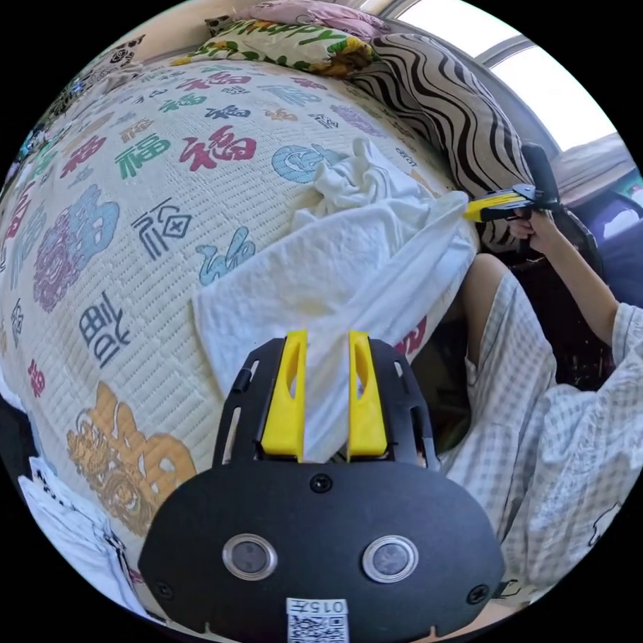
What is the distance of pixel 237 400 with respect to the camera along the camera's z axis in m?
0.075

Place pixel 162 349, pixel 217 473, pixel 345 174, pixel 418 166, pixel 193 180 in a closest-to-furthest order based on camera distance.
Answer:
pixel 217 473 → pixel 162 349 → pixel 193 180 → pixel 345 174 → pixel 418 166

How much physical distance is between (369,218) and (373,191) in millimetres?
64

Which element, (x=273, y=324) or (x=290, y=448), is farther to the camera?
(x=273, y=324)

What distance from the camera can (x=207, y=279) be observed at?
190mm

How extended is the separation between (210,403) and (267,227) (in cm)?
20.9

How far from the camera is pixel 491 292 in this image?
34.0 centimetres

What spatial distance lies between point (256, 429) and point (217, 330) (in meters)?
0.151

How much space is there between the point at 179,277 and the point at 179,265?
1.4 centimetres

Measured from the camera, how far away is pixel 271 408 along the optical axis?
2.86 inches

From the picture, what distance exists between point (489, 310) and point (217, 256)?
0.499 meters

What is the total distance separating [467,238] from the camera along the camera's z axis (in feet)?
1.372

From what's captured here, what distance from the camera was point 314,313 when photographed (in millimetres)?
222

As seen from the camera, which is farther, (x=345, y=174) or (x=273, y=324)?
(x=345, y=174)

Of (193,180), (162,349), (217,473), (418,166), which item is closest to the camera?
(217,473)

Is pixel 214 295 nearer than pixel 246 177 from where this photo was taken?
Yes

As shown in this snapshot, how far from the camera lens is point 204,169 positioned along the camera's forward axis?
19.8 cm

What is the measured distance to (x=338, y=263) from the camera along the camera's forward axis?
0.224 m

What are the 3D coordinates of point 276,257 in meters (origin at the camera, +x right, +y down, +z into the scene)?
(-0.049, -0.069, 0.205)

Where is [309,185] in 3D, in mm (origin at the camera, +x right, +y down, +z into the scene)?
(-18, -201, 254)

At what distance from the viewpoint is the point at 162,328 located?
0.543 ft

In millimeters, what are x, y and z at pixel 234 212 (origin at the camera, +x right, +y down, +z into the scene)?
(-107, -134, 209)

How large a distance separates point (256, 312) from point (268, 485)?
0.583 feet
